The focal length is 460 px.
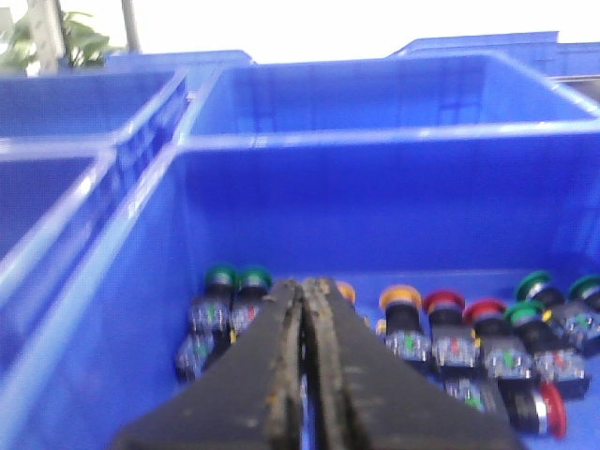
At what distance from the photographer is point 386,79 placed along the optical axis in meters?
0.69

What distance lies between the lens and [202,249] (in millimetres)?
451

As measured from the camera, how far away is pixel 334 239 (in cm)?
46.7

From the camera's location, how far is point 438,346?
0.38 meters

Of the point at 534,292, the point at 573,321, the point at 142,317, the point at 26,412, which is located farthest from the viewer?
the point at 534,292

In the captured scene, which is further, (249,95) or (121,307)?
(249,95)

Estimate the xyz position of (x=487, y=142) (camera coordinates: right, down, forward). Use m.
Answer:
(0.170, -0.056, 0.419)

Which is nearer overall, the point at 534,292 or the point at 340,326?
the point at 340,326

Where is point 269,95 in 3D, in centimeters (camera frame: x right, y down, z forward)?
(-4.7, -16.5, 69.6)

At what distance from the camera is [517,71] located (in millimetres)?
617

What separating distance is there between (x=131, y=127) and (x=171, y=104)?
5.22 inches

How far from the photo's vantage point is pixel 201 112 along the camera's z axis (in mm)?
520

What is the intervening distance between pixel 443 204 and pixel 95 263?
318 mm

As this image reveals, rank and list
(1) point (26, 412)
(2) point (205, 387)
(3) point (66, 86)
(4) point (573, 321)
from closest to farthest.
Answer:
(2) point (205, 387), (1) point (26, 412), (4) point (573, 321), (3) point (66, 86)

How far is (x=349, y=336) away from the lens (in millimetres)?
82

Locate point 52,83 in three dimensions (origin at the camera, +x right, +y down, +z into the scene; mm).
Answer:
(-363, -176, 679)

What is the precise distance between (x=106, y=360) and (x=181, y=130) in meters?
0.26

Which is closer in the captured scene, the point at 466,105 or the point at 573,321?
the point at 573,321

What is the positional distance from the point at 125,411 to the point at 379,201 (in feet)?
0.91

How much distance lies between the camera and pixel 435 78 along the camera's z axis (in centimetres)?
70.0

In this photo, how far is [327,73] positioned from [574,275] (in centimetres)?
41.8

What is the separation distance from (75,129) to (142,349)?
0.51 meters

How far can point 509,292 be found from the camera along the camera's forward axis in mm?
467
